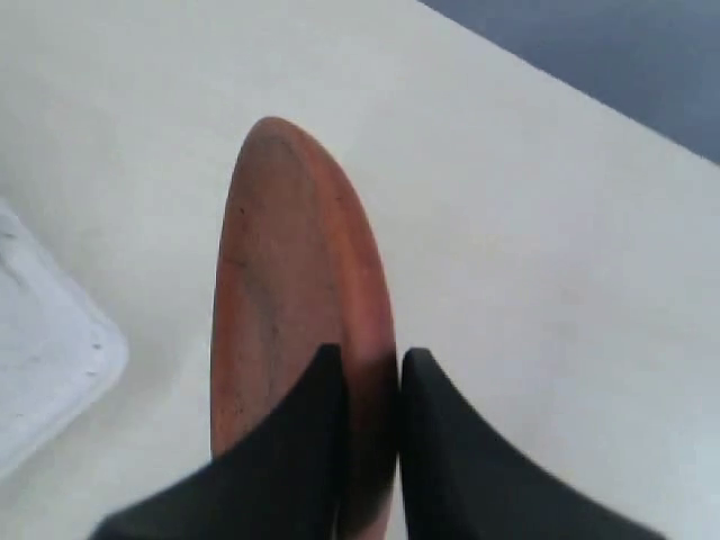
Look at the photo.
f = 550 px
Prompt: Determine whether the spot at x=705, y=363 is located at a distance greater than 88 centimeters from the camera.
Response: no

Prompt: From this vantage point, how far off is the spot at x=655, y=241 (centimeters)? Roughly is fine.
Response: 46 centimeters

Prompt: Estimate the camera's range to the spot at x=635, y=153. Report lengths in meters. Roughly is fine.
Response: 0.47 meters

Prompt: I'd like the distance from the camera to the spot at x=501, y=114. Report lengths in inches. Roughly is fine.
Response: 17 inches

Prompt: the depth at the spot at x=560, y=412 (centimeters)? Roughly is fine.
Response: 41 centimeters

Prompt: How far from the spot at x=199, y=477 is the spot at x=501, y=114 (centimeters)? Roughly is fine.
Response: 42 centimeters

